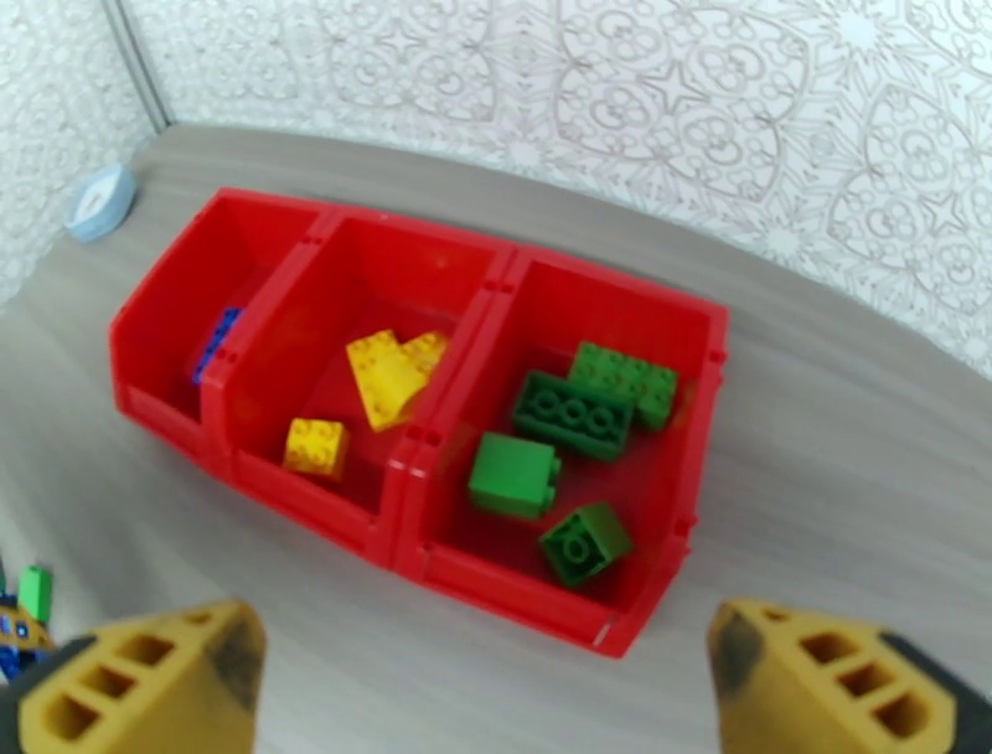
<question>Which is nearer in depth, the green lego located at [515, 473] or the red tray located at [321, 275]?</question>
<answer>the green lego</answer>
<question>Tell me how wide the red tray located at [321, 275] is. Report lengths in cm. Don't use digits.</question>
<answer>eighteen centimetres</answer>
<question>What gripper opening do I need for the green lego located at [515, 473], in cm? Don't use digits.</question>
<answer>four centimetres</answer>
